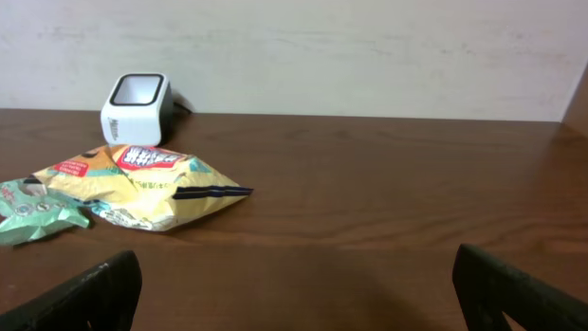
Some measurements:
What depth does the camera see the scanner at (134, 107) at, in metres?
0.464 metres
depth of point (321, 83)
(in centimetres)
58.2 centimetres
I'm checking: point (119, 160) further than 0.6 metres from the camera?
no
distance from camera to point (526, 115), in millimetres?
610 millimetres
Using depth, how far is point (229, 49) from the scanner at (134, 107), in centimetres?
19.6 centimetres
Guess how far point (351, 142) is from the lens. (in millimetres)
520 millimetres
